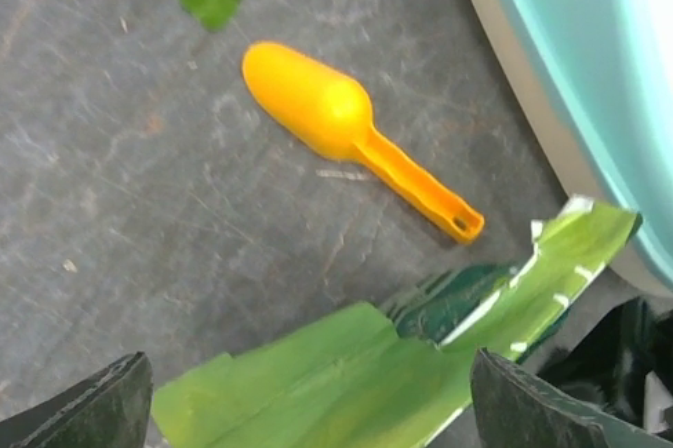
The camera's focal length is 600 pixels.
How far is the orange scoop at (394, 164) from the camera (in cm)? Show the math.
True size ≈ 23.2 cm
Edge pixels: (250, 47), (479, 232)
Size in pixels = sqrt((479 - 250)^2 + (232 - 47)^2) = 294 px
Distance from the camera = focal length * true size / size in pixels = 600 * 23.2 / 294 = 47.3 cm
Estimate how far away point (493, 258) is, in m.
0.474
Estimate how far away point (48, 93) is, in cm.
46.3
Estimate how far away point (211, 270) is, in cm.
45.4
